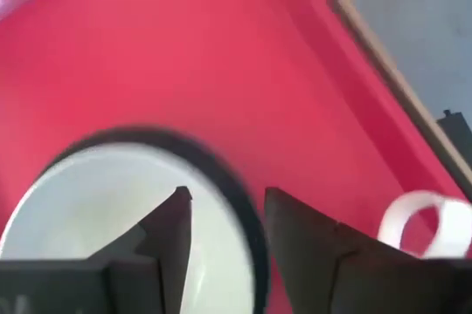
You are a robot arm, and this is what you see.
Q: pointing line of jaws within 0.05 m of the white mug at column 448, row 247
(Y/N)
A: N
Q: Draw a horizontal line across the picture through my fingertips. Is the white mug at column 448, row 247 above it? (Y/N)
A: N
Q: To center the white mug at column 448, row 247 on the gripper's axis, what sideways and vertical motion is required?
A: 0.102 m right, then 0.027 m down
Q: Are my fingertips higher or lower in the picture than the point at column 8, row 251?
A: higher
